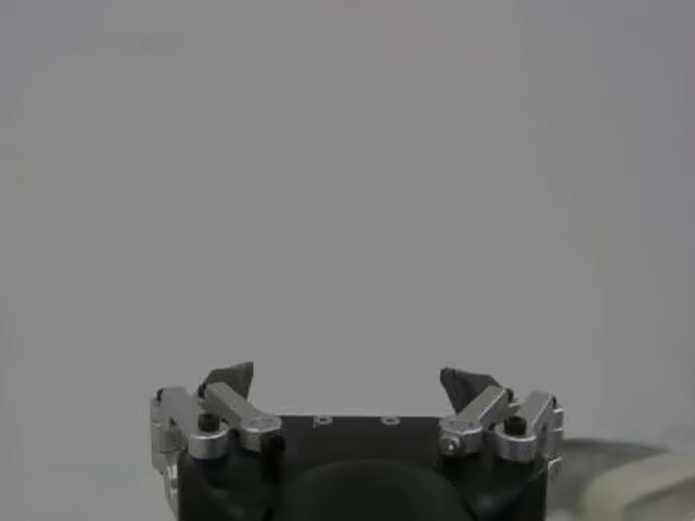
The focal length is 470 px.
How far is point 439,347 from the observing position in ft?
1.75

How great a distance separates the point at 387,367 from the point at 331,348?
0.07m

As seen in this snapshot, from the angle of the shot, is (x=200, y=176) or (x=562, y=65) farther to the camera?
(x=562, y=65)

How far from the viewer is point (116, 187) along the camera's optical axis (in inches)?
16.35

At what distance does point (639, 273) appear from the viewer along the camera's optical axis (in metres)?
0.59

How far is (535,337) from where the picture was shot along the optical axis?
0.56 m

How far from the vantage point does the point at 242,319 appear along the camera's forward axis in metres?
0.47

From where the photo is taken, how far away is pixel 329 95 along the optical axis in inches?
17.85

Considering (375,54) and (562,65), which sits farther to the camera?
(562,65)

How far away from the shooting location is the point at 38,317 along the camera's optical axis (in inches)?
16.48

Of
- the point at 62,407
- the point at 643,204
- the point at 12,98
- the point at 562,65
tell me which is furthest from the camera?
the point at 643,204

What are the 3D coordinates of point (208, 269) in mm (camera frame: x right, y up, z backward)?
(-137, -9, -451)

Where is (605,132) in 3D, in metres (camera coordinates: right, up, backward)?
(0.292, 0.145, -0.541)

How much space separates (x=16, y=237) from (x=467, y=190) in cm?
44.5

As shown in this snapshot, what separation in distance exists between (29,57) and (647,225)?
677mm

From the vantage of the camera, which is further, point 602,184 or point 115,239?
point 602,184

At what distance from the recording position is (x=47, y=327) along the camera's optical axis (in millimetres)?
422

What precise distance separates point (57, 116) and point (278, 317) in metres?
0.27

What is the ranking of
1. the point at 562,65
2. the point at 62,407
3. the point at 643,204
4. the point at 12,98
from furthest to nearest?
the point at 643,204 > the point at 562,65 > the point at 62,407 > the point at 12,98

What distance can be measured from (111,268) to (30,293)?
2.98 inches

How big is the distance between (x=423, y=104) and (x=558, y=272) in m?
0.26

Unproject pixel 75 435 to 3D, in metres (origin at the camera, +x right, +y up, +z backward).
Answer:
(-0.273, -0.175, -0.449)

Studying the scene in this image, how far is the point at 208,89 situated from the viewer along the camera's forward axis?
0.42m
